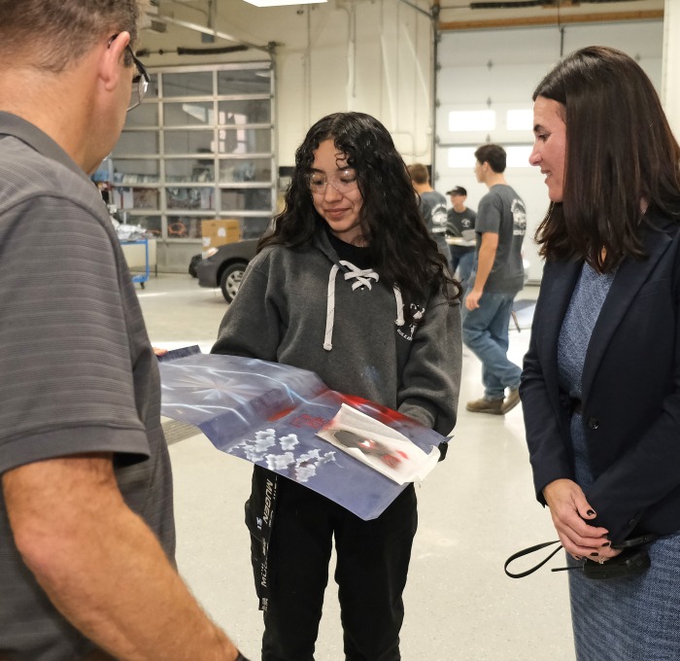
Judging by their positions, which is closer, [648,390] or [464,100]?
[648,390]

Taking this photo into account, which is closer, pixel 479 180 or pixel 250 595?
pixel 250 595

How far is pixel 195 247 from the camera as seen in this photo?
13.8m

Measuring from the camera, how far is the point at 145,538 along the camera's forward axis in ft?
2.64

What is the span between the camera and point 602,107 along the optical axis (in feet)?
4.84

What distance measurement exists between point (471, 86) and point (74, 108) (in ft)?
38.3

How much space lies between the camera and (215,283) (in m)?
10.0

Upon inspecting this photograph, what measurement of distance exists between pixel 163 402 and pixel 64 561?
2.21ft

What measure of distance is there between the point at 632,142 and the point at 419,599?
194 centimetres

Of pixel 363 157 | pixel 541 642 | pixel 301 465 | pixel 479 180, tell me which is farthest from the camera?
pixel 479 180

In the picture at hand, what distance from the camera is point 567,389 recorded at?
1.63 meters

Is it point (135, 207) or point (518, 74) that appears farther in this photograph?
point (135, 207)

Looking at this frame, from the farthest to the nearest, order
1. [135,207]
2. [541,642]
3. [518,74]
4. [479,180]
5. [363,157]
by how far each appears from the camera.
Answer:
[135,207] > [518,74] > [479,180] > [541,642] > [363,157]

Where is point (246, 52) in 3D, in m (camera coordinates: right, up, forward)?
(-1.57, 4.65, 12.94)

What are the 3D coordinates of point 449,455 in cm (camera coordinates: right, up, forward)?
(62, -71, 442)

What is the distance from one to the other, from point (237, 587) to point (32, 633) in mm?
2190

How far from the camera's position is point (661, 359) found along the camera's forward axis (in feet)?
4.63

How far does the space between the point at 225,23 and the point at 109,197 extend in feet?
11.7

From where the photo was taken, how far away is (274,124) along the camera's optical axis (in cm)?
1292

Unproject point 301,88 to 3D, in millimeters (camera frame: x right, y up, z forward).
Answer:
(-630, 3964, 12719)

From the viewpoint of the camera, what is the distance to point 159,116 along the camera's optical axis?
13.6m

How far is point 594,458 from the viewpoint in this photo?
1.51m

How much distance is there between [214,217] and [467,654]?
11.7 m
